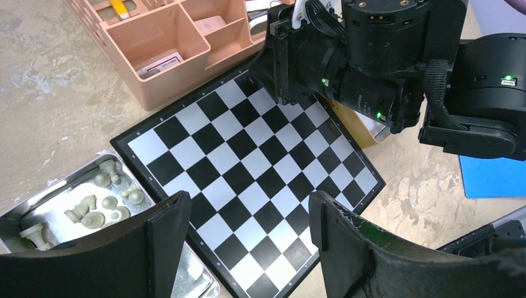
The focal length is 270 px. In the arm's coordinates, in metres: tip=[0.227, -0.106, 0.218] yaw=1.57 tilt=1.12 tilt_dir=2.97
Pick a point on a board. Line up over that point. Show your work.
Board: at (238, 149)
Going straight down, the gripper lands at: (206, 210)
Offset right in the picture ≈ 0.037 m
Offset up in the picture ≈ 0.079 m
Picture right, in the arm's axes = (cos(yaw), sin(yaw)) = (cos(1.57), sin(1.57)) = (0.001, 1.000)
Picture up, in the arm's axes = (-sin(yaw), cos(yaw)) = (-1.000, 0.001)
Move = offset right × picture right + offset up × picture up = 0.037 × (0.001, 1.000) + 0.079 × (-1.000, 0.001) = (-0.079, 0.037) m
New position = tip + move = (0.227, -0.106) + (-0.079, 0.037) = (0.148, -0.069) m
Length of the move = √((-0.079)² + 0.037²) = 0.087 m
Lined up before the move (within 0.02 m)? 0.087 ≥ 0.02, so no
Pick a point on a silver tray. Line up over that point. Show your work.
Silver tray: at (43, 208)
Going straight down, the gripper lands at: (206, 210)
Offset right in the picture ≈ -0.166 m
Offset up in the picture ≈ -0.001 m
Picture right, in the arm's axes = (cos(yaw), sin(yaw)) = (cos(1.57), sin(1.57)) = (0.001, 1.000)
Picture up, in the arm's axes = (-sin(yaw), cos(yaw)) = (-1.000, 0.001)
Move = offset right × picture right + offset up × picture up = -0.166 × (0.001, 1.000) + (-0.001) × (-1.000, 0.001) = (0.001, -0.166) m
New position = tip + move = (0.227, -0.106) + (0.001, -0.166) = (0.228, -0.272) m
Length of the move = √(0.001² + (-0.166)²) = 0.166 m
Lined up before the move (within 0.02 m)? 0.166 ≥ 0.02, so no
